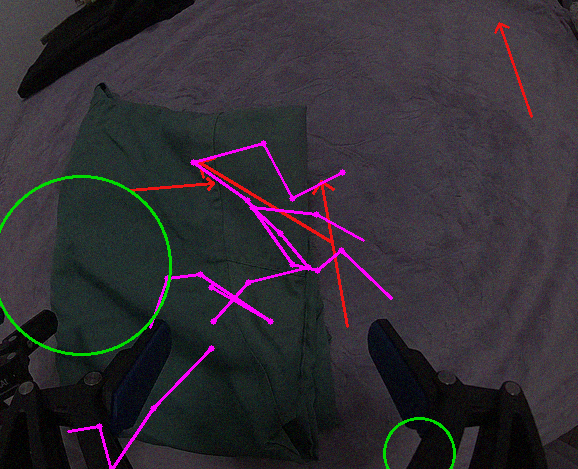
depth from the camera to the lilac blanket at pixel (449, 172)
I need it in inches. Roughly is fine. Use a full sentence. The distance between the lens and the lilac blanket at pixel (449, 172) is 9 inches.
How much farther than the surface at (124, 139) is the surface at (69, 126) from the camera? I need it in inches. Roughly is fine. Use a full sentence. Behind the surface at (124, 139), at a greater camera distance, sits the surface at (69, 126), by 2 inches.
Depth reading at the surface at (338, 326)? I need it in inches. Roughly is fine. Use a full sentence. The distance from the camera to the surface at (338, 326) is 8 inches.
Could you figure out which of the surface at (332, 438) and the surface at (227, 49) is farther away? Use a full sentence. Ranking the surface at (332, 438) and the surface at (227, 49) by depth, the farther comes out as the surface at (227, 49).
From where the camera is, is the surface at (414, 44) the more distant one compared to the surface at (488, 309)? yes
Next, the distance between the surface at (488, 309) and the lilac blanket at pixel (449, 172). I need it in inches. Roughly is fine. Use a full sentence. As the crow flies, the surface at (488, 309) to the lilac blanket at pixel (449, 172) is 6 inches.
